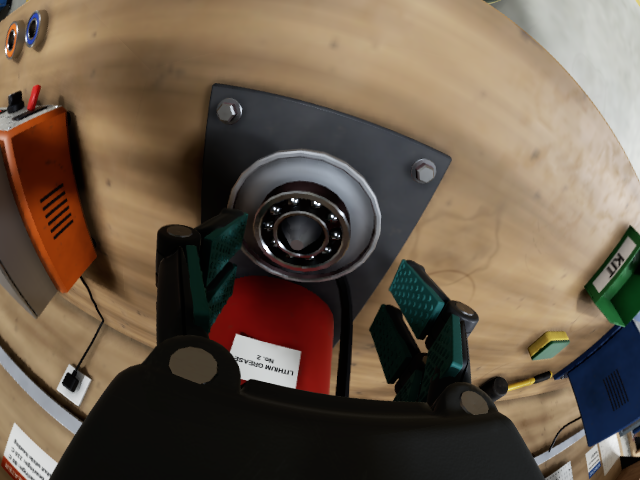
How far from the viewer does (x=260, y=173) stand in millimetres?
149

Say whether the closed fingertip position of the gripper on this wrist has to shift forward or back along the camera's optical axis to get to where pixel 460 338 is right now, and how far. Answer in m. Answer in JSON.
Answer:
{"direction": "back", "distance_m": 0.059}

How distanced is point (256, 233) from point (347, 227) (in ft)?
0.189

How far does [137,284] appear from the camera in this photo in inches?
13.14

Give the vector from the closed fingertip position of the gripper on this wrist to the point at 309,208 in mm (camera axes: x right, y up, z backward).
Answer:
(-3, 43, -23)

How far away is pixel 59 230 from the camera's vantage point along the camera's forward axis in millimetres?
195

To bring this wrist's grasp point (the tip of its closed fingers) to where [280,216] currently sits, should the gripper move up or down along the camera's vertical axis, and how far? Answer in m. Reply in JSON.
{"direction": "up", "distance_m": 0.038}

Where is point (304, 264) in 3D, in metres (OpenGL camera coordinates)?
(-0.011, -0.017, -0.174)

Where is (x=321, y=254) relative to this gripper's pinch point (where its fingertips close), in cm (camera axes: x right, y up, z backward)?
(0.4, 1.4, -5.0)

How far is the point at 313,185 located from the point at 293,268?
60 mm

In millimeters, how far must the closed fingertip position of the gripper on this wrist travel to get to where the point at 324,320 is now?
158

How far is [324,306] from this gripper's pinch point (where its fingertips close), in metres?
0.167

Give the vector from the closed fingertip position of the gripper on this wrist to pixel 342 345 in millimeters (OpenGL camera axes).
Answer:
(21, -59, -60)

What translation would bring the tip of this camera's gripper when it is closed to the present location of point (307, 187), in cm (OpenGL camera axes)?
(-0.4, 5.4, -1.6)

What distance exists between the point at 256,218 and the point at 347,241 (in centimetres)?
5.8

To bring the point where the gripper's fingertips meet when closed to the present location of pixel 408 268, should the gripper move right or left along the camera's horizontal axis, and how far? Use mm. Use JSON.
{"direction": "right", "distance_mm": 49}

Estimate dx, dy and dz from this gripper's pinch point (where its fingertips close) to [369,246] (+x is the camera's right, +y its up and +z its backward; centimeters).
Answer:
(3.7, 2.0, -4.3)

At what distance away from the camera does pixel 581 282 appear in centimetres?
25.3

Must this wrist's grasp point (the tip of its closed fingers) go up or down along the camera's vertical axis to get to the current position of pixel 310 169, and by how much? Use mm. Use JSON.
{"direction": "up", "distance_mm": 66}

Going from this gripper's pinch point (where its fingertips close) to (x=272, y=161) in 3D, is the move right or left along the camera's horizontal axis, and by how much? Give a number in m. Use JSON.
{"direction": "left", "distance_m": 0.025}
